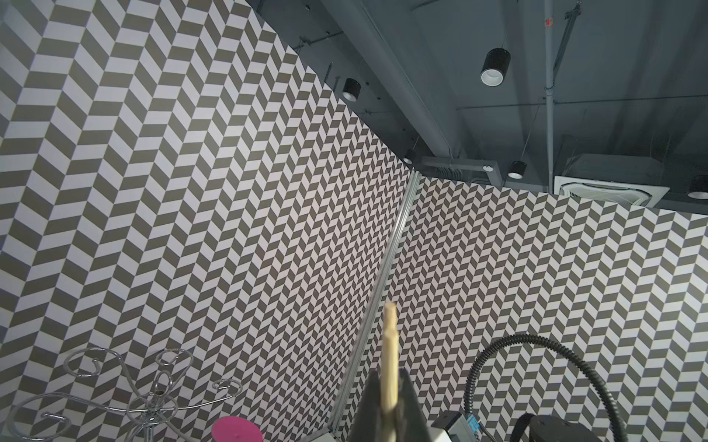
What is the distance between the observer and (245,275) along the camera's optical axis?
0.546m

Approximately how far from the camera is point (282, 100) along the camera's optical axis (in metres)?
0.504

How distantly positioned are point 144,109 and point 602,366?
0.952 m

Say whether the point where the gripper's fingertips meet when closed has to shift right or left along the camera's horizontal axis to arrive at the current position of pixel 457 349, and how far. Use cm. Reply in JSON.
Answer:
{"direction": "right", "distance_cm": 22.4}

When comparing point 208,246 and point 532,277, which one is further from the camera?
point 532,277

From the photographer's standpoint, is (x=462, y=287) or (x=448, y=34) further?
(x=448, y=34)

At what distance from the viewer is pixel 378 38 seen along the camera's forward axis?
1.791m

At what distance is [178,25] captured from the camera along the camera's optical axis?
0.363 m

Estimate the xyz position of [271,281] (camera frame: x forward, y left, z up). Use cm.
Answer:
(59.7, 25.1, -10.0)

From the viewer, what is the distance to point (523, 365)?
0.606 meters

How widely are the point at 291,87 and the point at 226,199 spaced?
252 millimetres

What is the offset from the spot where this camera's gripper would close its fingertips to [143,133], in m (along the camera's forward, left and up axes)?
(0.271, 0.344, 0.195)

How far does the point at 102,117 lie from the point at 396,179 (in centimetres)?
68.4

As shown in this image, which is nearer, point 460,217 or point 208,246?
point 208,246

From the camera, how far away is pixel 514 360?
24.26 inches

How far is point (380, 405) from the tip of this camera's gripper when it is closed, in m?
0.029

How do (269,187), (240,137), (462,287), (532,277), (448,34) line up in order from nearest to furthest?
(240,137), (269,187), (532,277), (462,287), (448,34)

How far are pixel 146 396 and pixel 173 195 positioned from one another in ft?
1.169

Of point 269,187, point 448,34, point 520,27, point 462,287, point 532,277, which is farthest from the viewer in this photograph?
point 448,34

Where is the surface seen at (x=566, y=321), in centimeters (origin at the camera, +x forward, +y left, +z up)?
(57.9, -44.5, -18.1)

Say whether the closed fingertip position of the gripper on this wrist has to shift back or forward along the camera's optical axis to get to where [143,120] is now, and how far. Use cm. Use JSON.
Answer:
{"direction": "forward", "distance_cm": 26.7}

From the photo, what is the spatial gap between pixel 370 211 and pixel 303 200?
248 millimetres

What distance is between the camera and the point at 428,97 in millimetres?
2260

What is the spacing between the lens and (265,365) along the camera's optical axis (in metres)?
0.639

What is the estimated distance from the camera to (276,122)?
0.507 meters

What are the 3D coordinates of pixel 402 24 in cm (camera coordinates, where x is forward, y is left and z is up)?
(185.1, -20.4, 149.5)

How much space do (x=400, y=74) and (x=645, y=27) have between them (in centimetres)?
147.7
